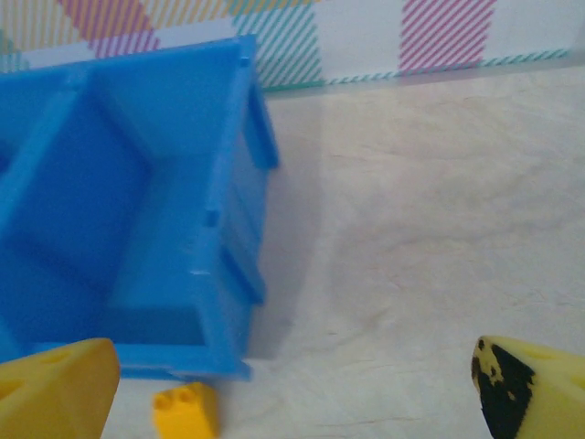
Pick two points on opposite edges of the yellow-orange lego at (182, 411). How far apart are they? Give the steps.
Actual span ~ 4.0 cm
Endpoints: (154, 413), (217, 409)
Span in the image = sqrt((217 - 154)**2 + (413 - 409)**2) = 63 px
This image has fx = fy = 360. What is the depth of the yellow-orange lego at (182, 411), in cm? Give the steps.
Depth = focal length * actual span / span in the image = 360 * 4.0 / 63 = 22.9 cm
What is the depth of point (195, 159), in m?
0.372
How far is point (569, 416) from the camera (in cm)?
6.2
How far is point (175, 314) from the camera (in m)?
0.283
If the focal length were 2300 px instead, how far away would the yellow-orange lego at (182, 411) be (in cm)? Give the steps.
Depth = focal length * actual span / span in the image = 2300 * 4.0 / 63 = 146.0 cm
